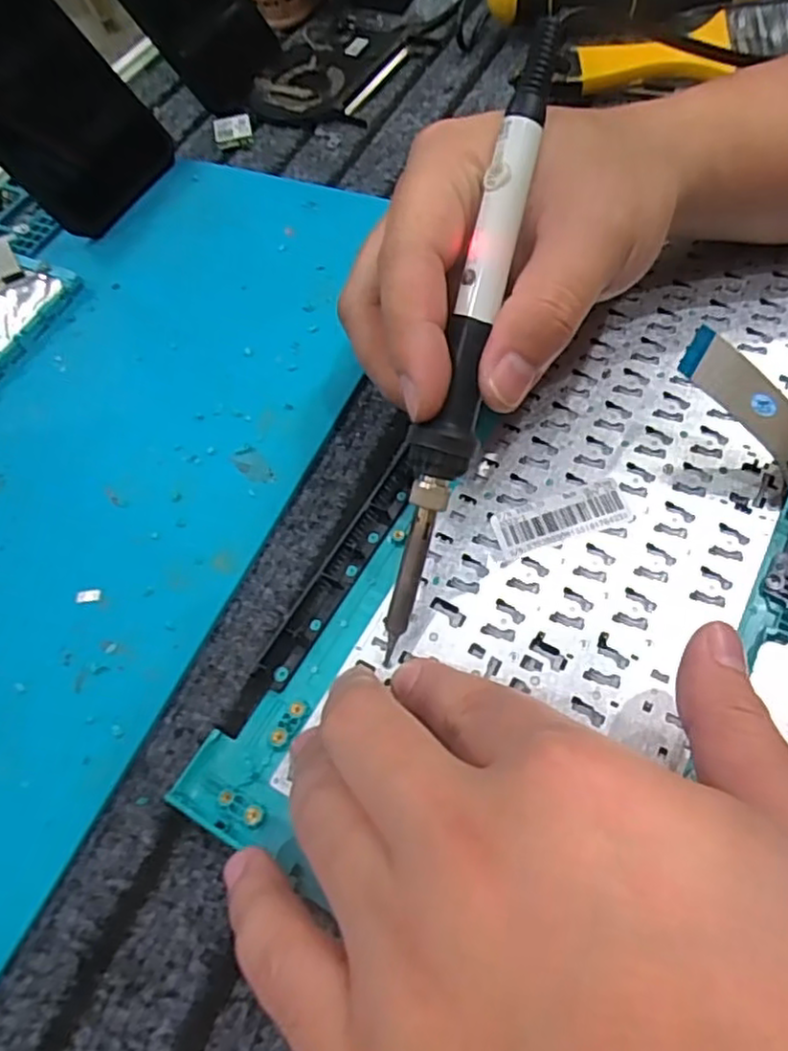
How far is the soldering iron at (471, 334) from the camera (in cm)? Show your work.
Opposite edges: (561, 35), (385, 661)
Actual span across the line of sight ≈ 20.5 cm
Span in the image = √((561 - 385)² + (661 - 35)²) = 650 px
Focal length ≈ 680 px
Distance = focal length × actual span / span in the image = 680 × 20.5 / 650 = 21.4 cm
